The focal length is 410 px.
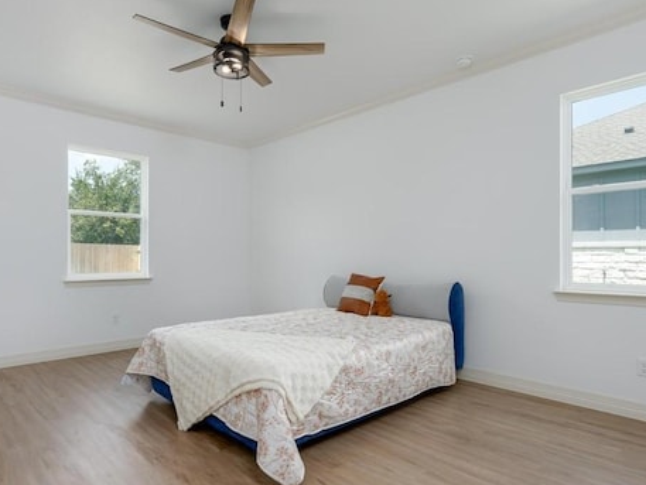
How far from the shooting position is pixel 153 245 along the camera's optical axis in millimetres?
5015

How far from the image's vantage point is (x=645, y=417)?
2.85m

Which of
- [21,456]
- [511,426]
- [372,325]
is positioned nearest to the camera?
[21,456]

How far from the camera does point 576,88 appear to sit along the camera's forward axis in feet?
10.6

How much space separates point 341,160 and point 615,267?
9.26ft

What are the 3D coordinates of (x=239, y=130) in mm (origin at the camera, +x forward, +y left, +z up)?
(5354, 1107, 1466)

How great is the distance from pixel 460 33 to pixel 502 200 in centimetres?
137

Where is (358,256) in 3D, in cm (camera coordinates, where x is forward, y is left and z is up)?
(466, -38, -16)

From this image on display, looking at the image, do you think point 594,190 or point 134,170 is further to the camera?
point 134,170

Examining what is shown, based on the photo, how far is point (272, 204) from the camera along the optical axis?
19.0 feet

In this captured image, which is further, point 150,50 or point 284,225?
point 284,225

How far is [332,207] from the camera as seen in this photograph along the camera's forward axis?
4963 mm

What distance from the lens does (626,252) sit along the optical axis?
3068 millimetres

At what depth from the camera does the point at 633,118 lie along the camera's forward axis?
310 centimetres

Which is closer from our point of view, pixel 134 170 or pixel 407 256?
pixel 407 256

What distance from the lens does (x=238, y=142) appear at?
19.2ft

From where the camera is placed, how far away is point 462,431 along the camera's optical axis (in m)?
2.64

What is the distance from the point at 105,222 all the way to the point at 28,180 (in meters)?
0.89

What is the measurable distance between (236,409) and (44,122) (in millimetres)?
3776

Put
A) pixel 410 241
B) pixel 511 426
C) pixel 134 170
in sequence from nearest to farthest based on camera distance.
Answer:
pixel 511 426 → pixel 410 241 → pixel 134 170

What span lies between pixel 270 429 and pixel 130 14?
280cm

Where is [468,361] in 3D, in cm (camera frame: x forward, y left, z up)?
(373, -128, -105)

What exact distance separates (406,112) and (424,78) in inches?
15.5
